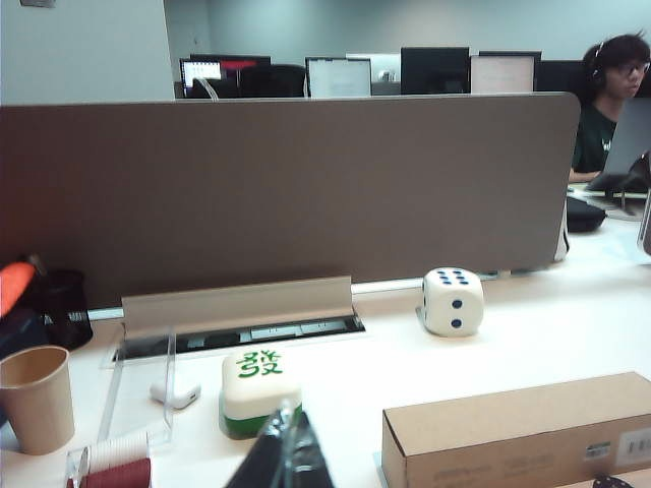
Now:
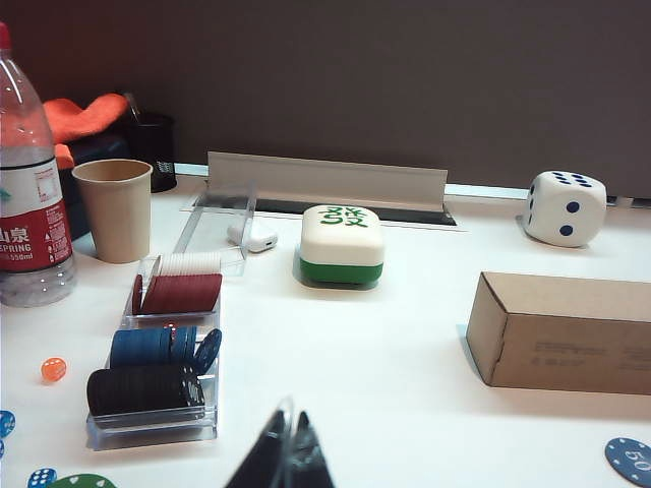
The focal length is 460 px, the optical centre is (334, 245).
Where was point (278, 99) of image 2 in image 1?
[184, 238]
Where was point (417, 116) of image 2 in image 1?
[315, 233]
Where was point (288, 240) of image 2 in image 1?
[211, 385]
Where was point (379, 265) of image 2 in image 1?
[298, 407]
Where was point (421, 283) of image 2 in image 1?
[339, 408]
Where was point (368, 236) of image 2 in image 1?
[284, 383]
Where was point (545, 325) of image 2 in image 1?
[438, 459]
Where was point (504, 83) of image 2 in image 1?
[383, 197]
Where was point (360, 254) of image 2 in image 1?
[279, 402]
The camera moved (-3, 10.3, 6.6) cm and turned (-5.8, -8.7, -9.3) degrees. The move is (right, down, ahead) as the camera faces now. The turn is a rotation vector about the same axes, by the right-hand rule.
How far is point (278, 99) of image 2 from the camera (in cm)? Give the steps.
Same point in image 1: (184, 238)
Lens distortion: small
Corrected for the turn = (184, 238) rotated by (5.8, 8.7, 9.3) degrees = (264, 174)
Parallax in y = 174 - 99 = 75 px
Pixels from centre = 174 - 245 = -71 px
Depth = (focal length * move down - pixels from centre * move ahead) / parallax = (460 * 10.3 - (-71) * 6.6) / 75 = (4738 - (-468.6)) / 75 = 5206.6 / 75 = 69.4 cm
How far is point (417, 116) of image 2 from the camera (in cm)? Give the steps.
Same point in image 1: (315, 233)
Lens distortion: small
Corrected for the turn = (315, 233) rotated by (5.8, 8.7, 9.3) degrees = (391, 189)
Parallax in y = 189 - 116 = 73 px
Pixels from centre = 189 - 245 = -56 px
Depth = (focal length * move down - pixels from centre * move ahead) / parallax = (460 * 10.3 - (-56) * 6.6) / 73 = (4738 - (-369.6)) / 73 = 5107.6 / 73 = 70.0 cm
